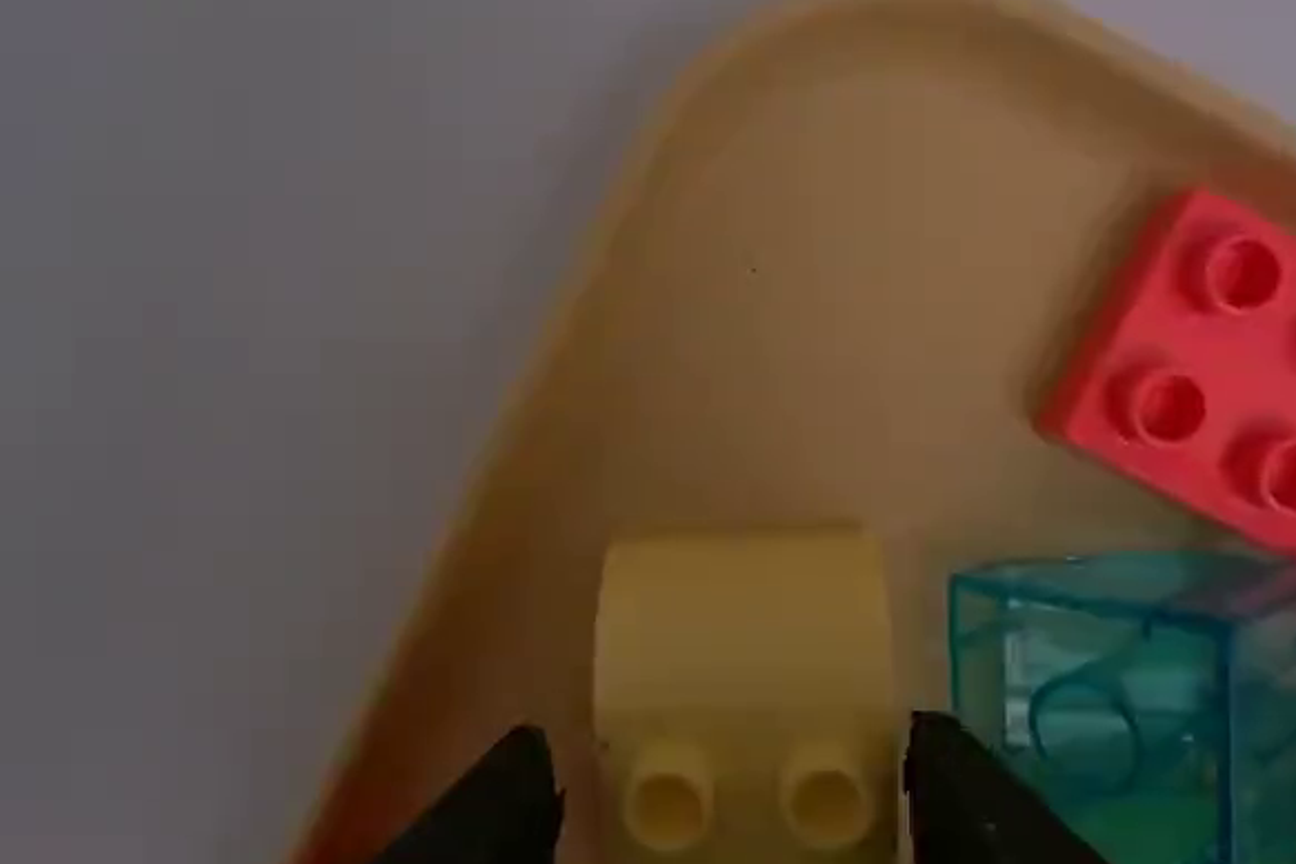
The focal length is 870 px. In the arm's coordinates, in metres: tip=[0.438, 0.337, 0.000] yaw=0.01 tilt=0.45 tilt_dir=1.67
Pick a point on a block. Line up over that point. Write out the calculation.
Block: pixel (748, 720)
Going straight down, the gripper lands at: (734, 767)
Error right in the image ≈ 0.002 m
Error up in the image ≈ 0.010 m
Image right, in the arm's axes = (cos(yaw), sin(yaw)) = (cos(0.01), sin(0.01)) = (1.000, 0.010)
Image up, in the arm's axes = (-sin(yaw), cos(yaw)) = (-0.010, 1.000)
Move = error right × image right + error up × image up = 0.002 × (1.000, 0.010) + 0.010 × (-0.010, 1.000) = (0.002, 0.010) m
Target = tip + move = (0.438, 0.337) + (0.002, 0.010) = (0.440, 0.347) m
Length of the move = √(0.002² + 0.010²) = 0.010 m
Lined up to begin with (within 0.02 m)? 0.010 < 0.02, so yes
